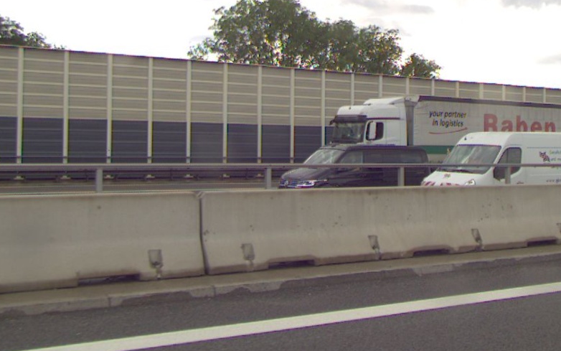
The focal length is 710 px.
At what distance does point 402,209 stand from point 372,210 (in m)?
0.47

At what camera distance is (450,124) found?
31945mm

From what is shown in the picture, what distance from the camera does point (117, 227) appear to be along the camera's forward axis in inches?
275

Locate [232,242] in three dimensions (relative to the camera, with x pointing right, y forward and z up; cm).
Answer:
(-50, 753, -67)

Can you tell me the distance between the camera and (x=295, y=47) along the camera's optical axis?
158 ft

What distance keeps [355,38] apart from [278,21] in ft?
22.3

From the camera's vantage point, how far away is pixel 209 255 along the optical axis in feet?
23.9

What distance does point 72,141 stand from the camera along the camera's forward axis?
3275 centimetres

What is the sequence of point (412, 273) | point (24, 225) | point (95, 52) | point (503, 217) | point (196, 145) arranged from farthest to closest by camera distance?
point (196, 145)
point (95, 52)
point (503, 217)
point (412, 273)
point (24, 225)

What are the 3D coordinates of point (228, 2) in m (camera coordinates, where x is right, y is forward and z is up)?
(-4.27, 57.30, 13.65)

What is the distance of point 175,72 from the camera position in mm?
35122

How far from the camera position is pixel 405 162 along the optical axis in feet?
35.1

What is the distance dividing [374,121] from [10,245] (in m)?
24.5

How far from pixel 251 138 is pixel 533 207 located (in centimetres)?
2804

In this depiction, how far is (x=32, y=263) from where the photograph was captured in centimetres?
650

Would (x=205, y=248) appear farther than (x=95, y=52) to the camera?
No

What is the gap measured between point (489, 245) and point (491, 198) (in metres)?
0.64

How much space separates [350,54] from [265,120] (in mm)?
16812

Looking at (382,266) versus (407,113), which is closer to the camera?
(382,266)

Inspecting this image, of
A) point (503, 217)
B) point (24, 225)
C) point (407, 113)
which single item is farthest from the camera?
point (407, 113)

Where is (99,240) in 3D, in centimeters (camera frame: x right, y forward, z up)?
(-174, 688, -59)

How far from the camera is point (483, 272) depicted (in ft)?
26.2

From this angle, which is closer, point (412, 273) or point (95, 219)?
point (95, 219)
